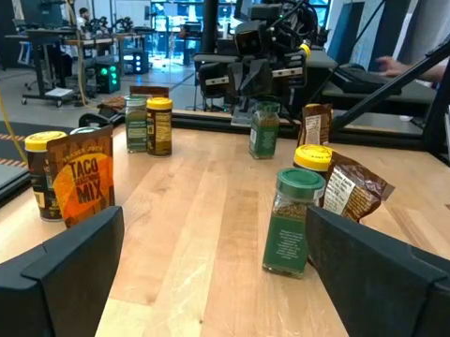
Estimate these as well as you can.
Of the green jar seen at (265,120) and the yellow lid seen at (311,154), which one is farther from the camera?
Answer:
The green jar.
